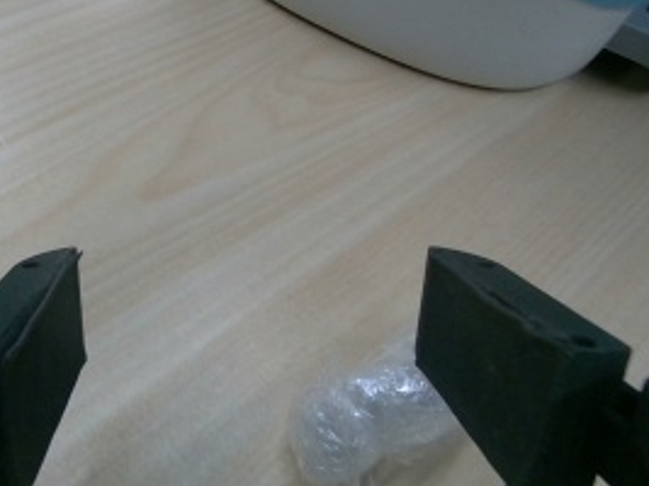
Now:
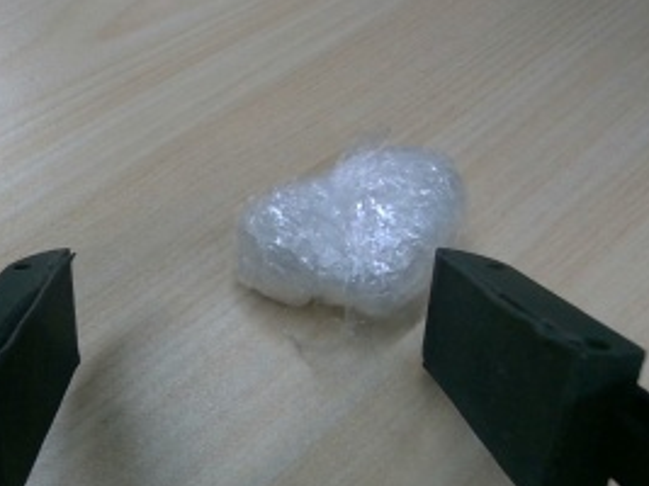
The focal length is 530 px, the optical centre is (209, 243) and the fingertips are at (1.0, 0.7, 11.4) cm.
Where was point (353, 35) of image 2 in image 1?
[395, 214]
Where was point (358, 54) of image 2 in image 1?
[402, 238]
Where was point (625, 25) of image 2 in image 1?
[644, 224]
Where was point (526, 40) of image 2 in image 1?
[556, 234]
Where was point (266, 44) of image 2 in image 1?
[312, 219]
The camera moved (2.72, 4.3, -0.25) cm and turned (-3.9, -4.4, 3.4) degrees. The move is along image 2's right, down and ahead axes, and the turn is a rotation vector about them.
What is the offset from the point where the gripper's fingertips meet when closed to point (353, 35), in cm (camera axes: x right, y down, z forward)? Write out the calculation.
Match in image 1: (395, 214)
Lens distortion: small
Corrected for the turn = (395, 214) rotated by (3.9, 4.4, -3.4) degrees = (440, 163)
Parallax in y = 163 - 35 = 128 px
Pixels from centre = 163 - 243 = -80 px
Depth = (focal length · move down - pixels from centre · move ahead) / parallax = (530 · 4.3 - (-80) · (-0.25)) / 128 = (2279 - 20) / 128 = 2259 / 128 = 17.6 cm
Right of the camera = (x - centre x) · depth / focal length = (353 - 209) · 17.6 / 530 = 4.8 cm
Down from the camera = (y - centre y) · depth / focal length = (35 - 243) · 17.6 / 530 = -6.9 cm
From the fingertips = (right, down, depth) - fingertips = (4.8, -6.9, 17.6) - (1.0, 0.7, 11.4) = (3.8, -7.6, 6.2) cm
Is that point where the fingertips would close? no
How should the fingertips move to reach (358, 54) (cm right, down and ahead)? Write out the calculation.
Match in image 1: (402, 238)
Lens distortion: small
Corrected for the turn = (402, 238) rotated by (3.9, 4.4, -3.4) degrees = (449, 188)
Parallax in y = 188 - 54 = 134 px
Pixels from centre = 188 - 243 = -55 px
Depth = (focal length · move down - pixels from centre · move ahead) / parallax = (530 · 4.3 - (-55) · (-0.25)) / 134 = (2279 - 13.75) / 134 = 2265.25 / 134 = 16.9 cm
Right of the camera = (x - centre x) · depth / focal length = (358 - 209) · 16.9 / 530 = 4.8 cm
Down from the camera = (y - centre y) · depth / focal length = (54 - 243) · 16.9 / 530 = -6.0 cm
From the fingertips = (right, down, depth) - fingertips = (4.8, -6.0, 16.9) - (1.0, 0.7, 11.4) = (3.8, -6.7, 5.5) cm
Is that point where the fingertips would close? no
